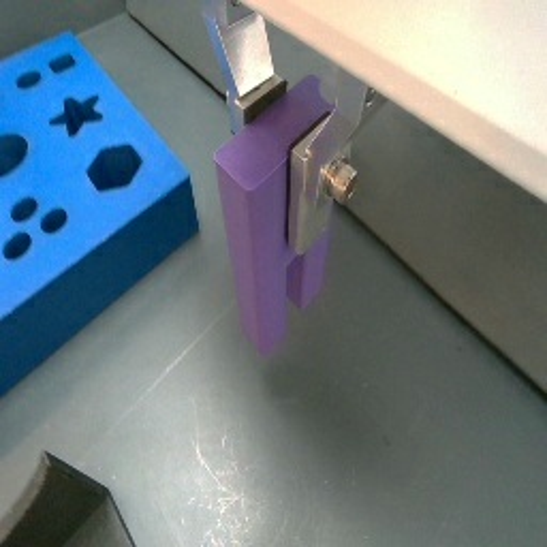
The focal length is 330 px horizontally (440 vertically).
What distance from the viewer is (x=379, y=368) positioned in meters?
0.248

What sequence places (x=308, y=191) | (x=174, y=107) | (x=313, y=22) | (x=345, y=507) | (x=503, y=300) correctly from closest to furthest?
(x=313, y=22), (x=308, y=191), (x=345, y=507), (x=503, y=300), (x=174, y=107)

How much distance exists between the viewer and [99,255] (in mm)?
237

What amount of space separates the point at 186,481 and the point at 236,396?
2.04 inches

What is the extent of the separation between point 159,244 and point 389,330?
7.61 inches

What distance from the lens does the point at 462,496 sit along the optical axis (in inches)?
8.30

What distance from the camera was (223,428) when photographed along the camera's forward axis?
0.228m

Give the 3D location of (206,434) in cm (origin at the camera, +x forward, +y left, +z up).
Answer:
(22.6, 4.1, -8.2)

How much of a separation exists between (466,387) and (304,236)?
178mm

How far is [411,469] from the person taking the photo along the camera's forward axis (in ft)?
0.714

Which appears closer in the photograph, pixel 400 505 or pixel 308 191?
pixel 308 191

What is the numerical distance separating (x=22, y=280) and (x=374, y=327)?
25.2 cm

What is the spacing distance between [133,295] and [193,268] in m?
0.051

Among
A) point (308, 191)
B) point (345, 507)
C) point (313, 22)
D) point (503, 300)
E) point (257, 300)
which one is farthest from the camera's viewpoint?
point (503, 300)

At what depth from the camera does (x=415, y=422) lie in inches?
9.09

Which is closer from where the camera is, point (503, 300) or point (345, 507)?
point (345, 507)

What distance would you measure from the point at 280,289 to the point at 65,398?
17.4 centimetres

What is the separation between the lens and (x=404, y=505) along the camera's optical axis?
0.209 meters

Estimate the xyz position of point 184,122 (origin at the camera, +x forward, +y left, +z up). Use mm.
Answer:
(369, 91, 126)

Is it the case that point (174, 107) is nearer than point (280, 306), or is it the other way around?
point (280, 306)

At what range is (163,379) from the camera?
9.53 inches

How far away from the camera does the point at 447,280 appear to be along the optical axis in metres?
0.263

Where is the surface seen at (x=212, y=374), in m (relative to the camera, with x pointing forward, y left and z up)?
(0.244, 0.040, -0.056)
